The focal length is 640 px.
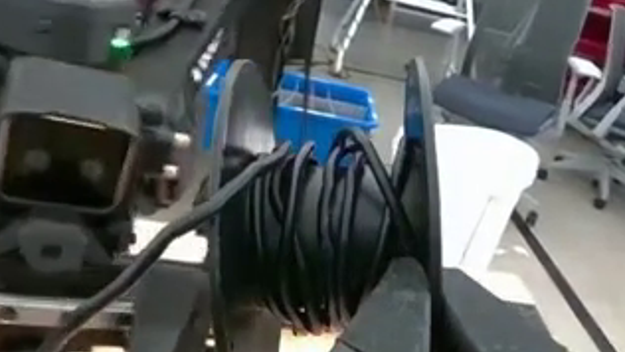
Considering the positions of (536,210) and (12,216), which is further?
(536,210)

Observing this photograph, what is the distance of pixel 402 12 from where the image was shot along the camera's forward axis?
5031 mm

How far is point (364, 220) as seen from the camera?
122mm

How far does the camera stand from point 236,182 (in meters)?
0.123

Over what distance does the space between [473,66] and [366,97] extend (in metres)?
0.961

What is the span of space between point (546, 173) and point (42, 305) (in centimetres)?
367.0

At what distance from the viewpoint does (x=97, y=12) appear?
286mm

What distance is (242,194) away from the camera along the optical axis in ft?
0.417

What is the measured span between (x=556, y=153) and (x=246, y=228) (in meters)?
3.734

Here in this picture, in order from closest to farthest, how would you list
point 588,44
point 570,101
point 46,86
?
point 46,86
point 570,101
point 588,44

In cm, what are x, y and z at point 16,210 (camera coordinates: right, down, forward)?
(-10.9, 1.3, 24.8)

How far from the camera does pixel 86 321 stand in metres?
0.244

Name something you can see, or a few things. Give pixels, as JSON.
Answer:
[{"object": "wire-wound spool", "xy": [309, 236]}]

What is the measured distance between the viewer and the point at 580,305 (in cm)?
234.4

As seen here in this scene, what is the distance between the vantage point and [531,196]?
10.622 feet

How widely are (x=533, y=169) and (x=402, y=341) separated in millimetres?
1881

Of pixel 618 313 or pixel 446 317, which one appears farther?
pixel 618 313

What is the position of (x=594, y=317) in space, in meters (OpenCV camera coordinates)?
(1.051, 0.526, 2.288)
